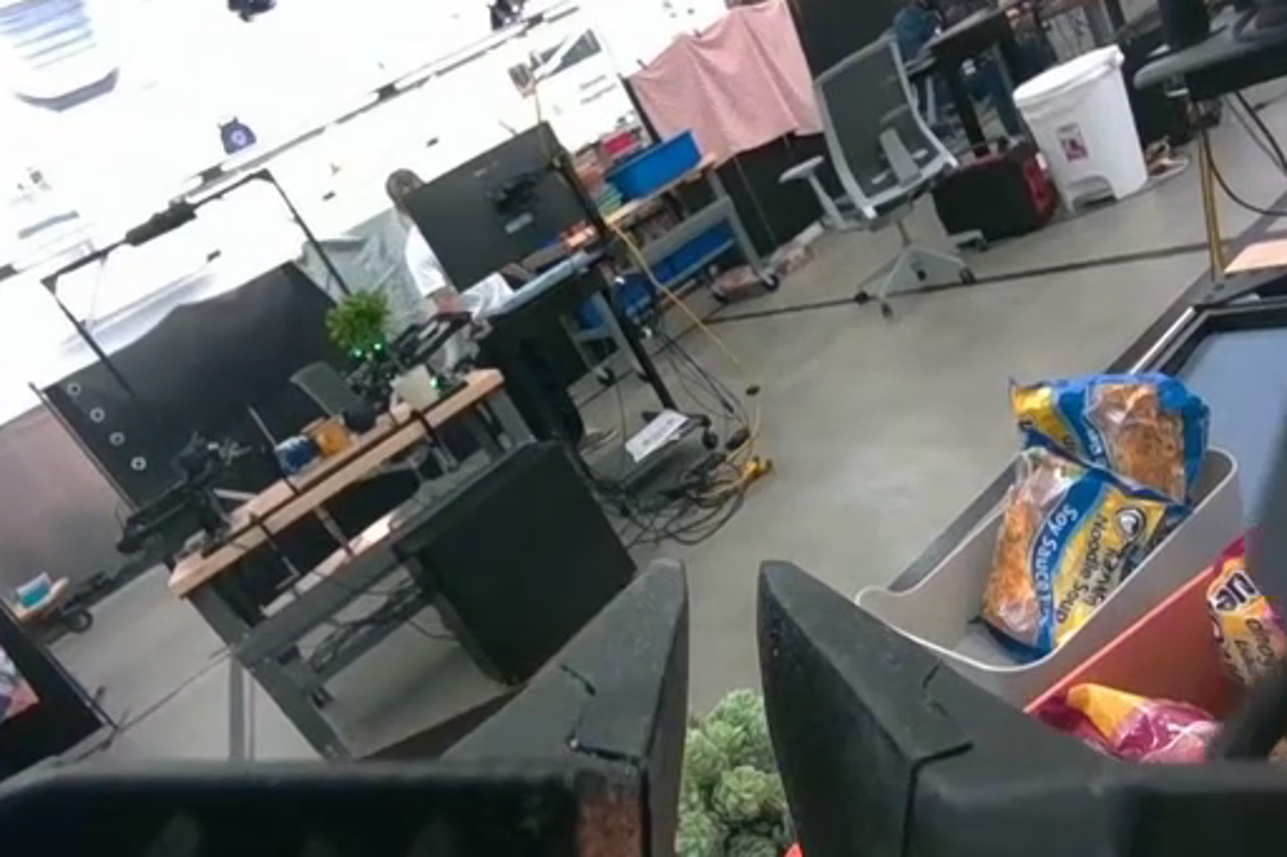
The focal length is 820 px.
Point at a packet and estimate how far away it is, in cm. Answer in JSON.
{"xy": [1119, 420], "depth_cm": 46.1}
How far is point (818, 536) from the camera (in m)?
2.481
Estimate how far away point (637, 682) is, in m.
0.071
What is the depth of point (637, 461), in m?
3.480
